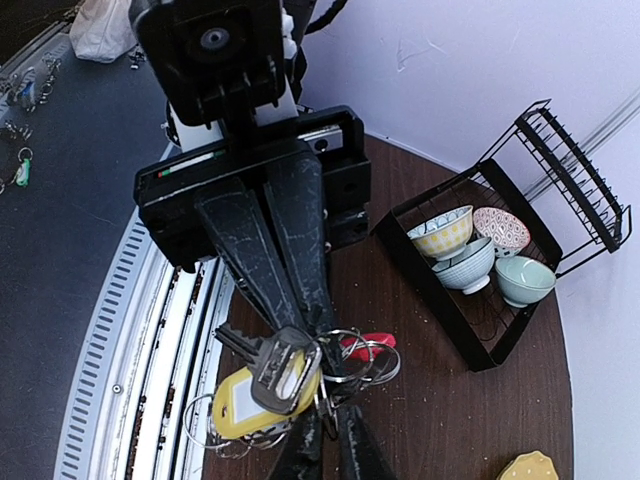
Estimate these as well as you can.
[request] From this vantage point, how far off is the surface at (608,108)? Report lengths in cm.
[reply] Around 56.3 centimeters.
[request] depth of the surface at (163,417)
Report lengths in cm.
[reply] 30.5 centimeters, roughly.
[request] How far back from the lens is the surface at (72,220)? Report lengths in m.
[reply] 0.360 meters.
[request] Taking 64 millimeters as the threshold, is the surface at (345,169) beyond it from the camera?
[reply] Yes
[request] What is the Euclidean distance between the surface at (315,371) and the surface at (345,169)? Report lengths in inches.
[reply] Looks like 3.6 inches.
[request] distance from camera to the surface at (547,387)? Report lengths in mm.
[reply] Maybe 522 millimeters.
